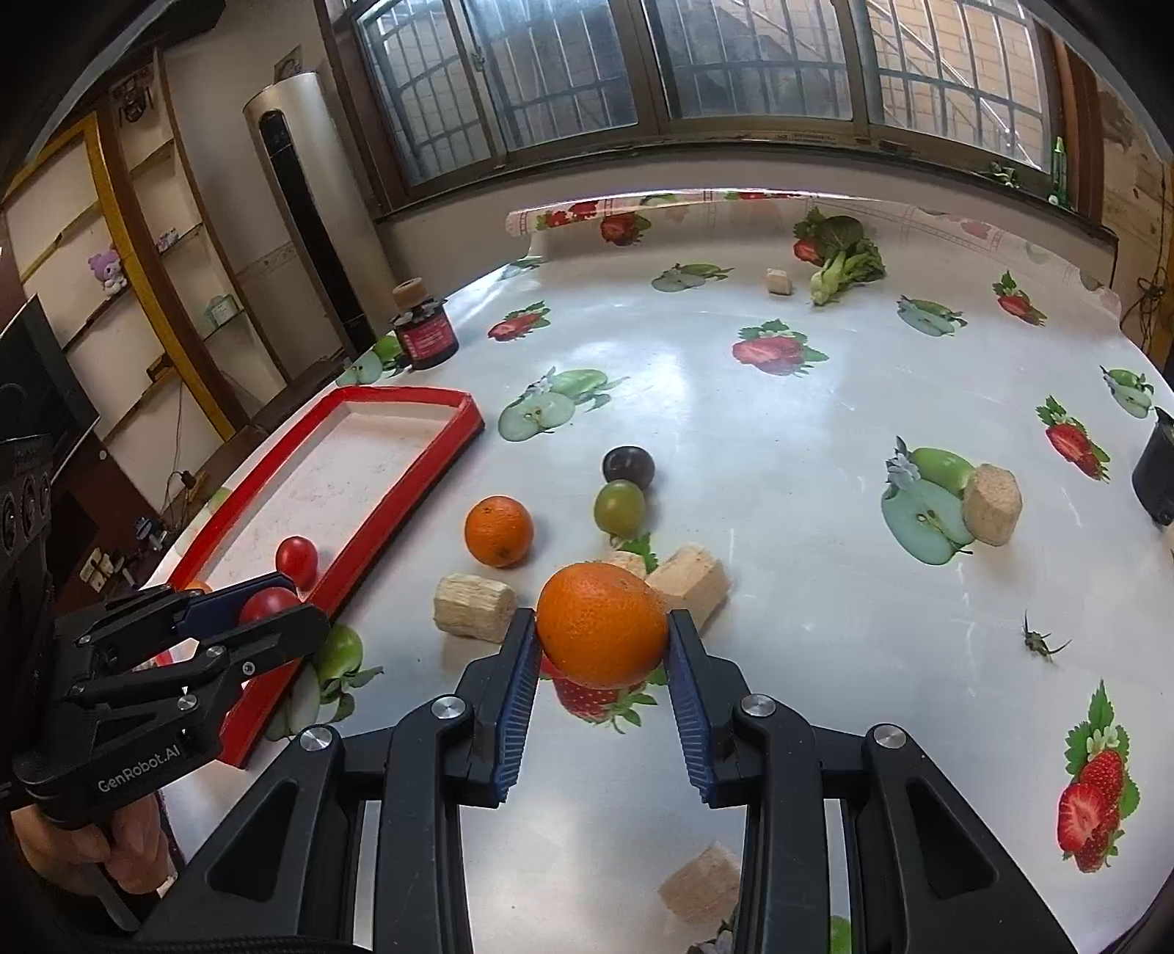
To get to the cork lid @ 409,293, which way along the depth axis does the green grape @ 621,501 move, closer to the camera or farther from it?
Farther.
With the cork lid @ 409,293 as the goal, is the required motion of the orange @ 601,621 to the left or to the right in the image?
Left.
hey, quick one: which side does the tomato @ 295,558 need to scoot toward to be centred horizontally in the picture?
Right.
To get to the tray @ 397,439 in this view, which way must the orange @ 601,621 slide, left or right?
Left.
